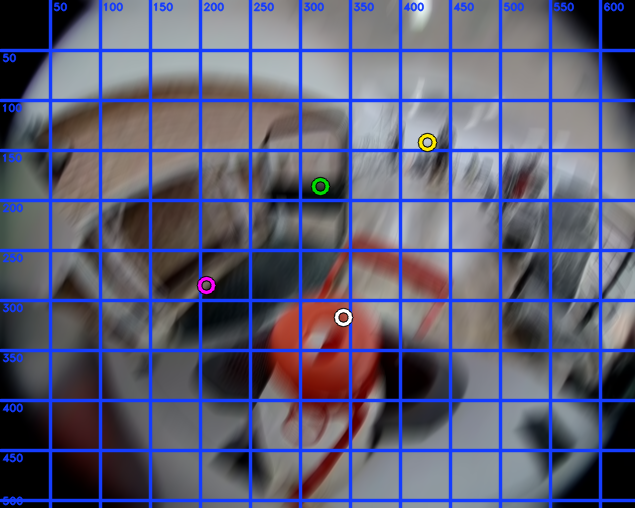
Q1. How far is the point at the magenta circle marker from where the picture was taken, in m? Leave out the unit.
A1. 0.900

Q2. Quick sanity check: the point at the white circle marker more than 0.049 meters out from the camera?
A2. Yes

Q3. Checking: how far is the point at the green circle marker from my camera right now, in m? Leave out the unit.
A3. 0.691

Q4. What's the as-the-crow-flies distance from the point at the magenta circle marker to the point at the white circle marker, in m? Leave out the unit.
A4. 1.206

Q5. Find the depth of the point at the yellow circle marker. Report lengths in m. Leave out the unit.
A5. 3.934

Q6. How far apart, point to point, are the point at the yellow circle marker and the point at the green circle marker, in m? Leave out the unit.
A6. 6.077

